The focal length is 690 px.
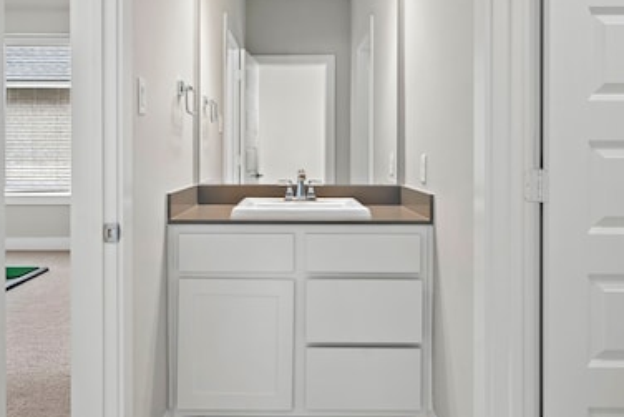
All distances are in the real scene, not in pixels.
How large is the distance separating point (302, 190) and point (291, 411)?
1039 millimetres

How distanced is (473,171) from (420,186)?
91 centimetres

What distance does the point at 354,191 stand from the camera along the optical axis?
3435 mm

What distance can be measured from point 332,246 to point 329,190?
0.75 meters

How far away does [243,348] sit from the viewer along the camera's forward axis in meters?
2.75

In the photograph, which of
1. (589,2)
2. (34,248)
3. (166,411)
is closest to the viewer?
(589,2)

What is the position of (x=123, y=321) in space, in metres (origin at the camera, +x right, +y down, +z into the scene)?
(-0.54, 0.32, 1.99)

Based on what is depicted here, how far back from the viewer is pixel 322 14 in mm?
3367

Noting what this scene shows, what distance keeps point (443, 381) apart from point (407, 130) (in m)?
1.21

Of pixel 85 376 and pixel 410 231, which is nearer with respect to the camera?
pixel 85 376

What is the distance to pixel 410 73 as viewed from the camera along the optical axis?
318cm

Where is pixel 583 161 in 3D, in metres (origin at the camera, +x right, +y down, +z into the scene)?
(0.73, -0.13, 1.87)

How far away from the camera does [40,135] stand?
7.02 m

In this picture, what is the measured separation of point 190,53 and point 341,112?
31.7 inches

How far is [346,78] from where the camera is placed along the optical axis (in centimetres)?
341

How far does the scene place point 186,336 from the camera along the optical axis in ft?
8.95

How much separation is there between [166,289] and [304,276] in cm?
54

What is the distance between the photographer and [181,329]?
107 inches

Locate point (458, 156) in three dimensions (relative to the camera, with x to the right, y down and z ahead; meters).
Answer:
(0.48, -0.17, 2.27)

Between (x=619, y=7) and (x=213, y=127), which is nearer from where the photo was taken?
(x=619, y=7)

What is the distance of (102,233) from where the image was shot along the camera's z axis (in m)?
1.94

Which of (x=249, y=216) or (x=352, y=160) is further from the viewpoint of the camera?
(x=352, y=160)

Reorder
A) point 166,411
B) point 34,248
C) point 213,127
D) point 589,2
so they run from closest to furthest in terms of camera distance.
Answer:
point 589,2 → point 166,411 → point 213,127 → point 34,248
